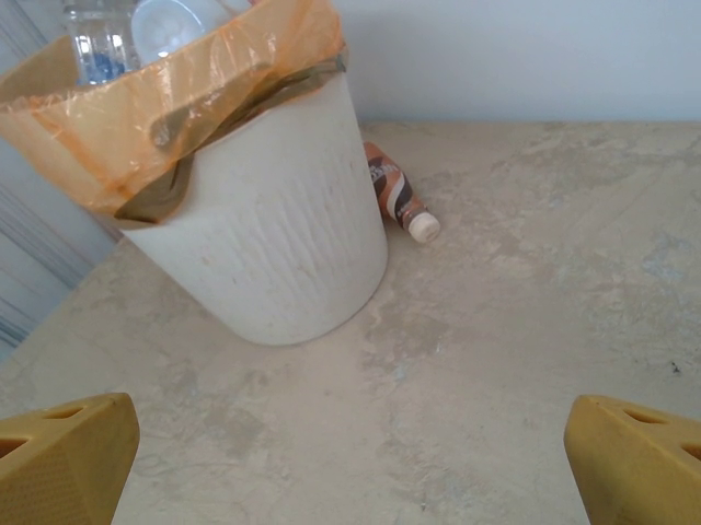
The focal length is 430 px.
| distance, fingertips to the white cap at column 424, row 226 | 15.5 inches. |
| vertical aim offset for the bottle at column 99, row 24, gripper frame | Up 3.3 inches. |
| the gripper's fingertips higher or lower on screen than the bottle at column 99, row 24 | Lower. |
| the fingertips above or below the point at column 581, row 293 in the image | Below. |
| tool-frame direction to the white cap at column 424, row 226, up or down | Down. |
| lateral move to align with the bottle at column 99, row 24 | Left 6.8 inches. |
